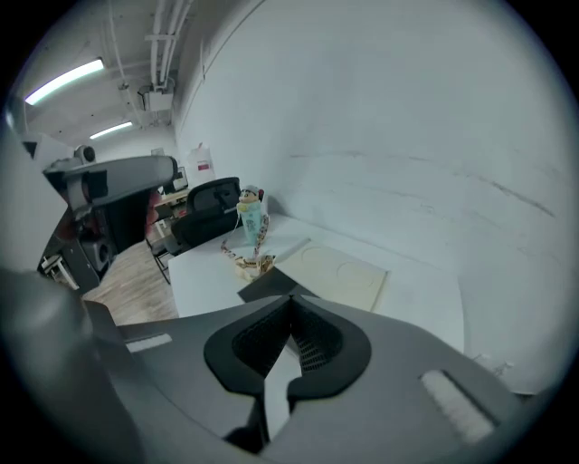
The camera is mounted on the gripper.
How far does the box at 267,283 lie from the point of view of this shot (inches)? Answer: As far as I can tell, the box at 267,283 is 11.6 inches from the camera.
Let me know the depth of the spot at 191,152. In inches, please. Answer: Relative to the camera, the spot at 191,152 sits at a depth of 45.3 inches.
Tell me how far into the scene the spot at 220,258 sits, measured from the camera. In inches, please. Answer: In camera coordinates, the spot at 220,258 has a depth of 17.2 inches.
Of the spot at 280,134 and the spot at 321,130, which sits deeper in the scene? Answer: From the camera's viewpoint, the farther of the spot at 280,134 and the spot at 321,130 is the spot at 280,134.
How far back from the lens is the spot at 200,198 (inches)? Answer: The camera sees the spot at 200,198 at a depth of 20.7 inches.
